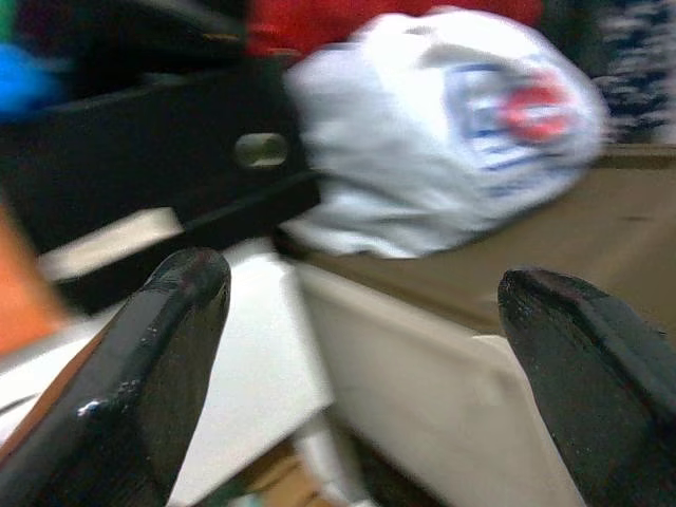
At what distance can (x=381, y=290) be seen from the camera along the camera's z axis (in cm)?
34.2

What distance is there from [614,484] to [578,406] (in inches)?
0.46

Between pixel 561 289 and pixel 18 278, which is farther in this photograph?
pixel 18 278

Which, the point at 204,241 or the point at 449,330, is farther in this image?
the point at 204,241

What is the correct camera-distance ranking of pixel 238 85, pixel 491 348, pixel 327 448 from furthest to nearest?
pixel 327 448 → pixel 238 85 → pixel 491 348

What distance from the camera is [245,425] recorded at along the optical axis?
0.39 meters

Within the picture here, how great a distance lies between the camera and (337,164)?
16.48 inches

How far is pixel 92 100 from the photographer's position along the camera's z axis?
0.890ft

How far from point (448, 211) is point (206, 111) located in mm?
221

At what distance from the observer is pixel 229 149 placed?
327mm

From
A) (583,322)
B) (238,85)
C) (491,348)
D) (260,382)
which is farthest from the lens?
(260,382)

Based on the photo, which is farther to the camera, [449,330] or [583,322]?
[449,330]

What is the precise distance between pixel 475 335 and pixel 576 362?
0.654 feet

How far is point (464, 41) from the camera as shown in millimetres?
387

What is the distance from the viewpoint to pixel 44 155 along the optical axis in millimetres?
266

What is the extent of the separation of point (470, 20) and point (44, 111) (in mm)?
385

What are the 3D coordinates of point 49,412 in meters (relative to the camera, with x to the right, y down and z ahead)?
(-0.037, 0.020, 0.054)

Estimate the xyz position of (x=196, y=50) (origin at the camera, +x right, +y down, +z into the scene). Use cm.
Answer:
(-9.8, -13.9, 29.1)

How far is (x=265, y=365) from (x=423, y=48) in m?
0.32

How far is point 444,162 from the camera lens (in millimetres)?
380

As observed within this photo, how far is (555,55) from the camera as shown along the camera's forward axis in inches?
16.63

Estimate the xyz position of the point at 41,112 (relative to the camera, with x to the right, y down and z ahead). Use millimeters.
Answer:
(-180, -85, 257)

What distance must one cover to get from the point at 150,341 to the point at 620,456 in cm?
7.1
